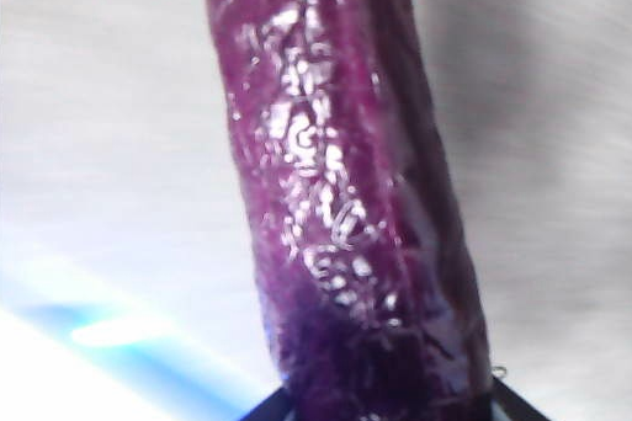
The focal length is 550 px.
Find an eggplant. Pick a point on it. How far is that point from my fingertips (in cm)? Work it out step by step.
Where the fingertips would meet: pixel (397, 386), depth ≈ 13.4 cm
Eggplant: pixel (372, 316), depth ≈ 9.6 cm
Ahead = object depth − fingertip depth = 9.6 − 13.4 = -3.8 cm
Right of the fingertips ≈ -0.4 cm
Down from the fingertips ≈ -1.9 cm
Straight-line distance = √(ahead² + right² + down²) = √((-3.8)² + (-0.4)² + (-1.9)²) = 4.3 cm
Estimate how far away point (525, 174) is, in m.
0.16
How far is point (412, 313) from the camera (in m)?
0.10
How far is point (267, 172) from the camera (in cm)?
9.4
